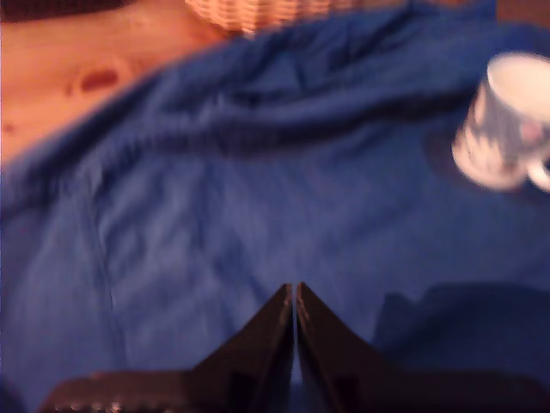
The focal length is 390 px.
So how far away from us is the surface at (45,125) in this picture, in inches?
About 13.1 inches.
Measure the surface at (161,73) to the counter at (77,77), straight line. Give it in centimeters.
About 10.8 centimeters.
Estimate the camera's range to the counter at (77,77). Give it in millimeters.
About 374 millimeters.
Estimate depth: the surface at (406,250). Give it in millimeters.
About 286 millimeters.
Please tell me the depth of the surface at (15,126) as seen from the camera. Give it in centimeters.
About 32.9 centimeters.
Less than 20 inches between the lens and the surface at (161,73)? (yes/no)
Yes.
